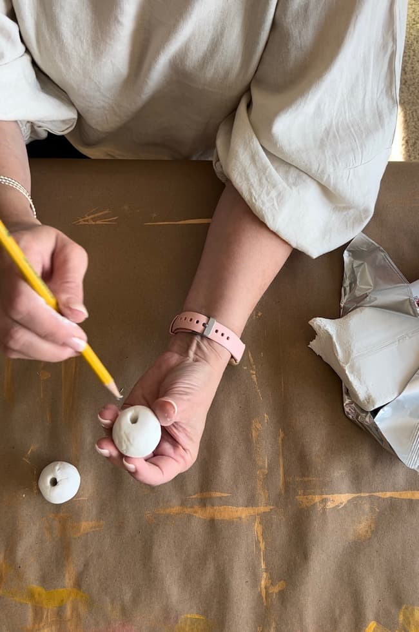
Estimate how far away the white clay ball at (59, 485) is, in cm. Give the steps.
Edges: (59, 461), (59, 504)
True size ≈ 4.3 cm
Size in the image = 504 − 461 = 43 px
Focal length ≈ 540 px
Depth = focal length × true size / size in the image = 540 × 4.3 / 43 = 54.0 cm
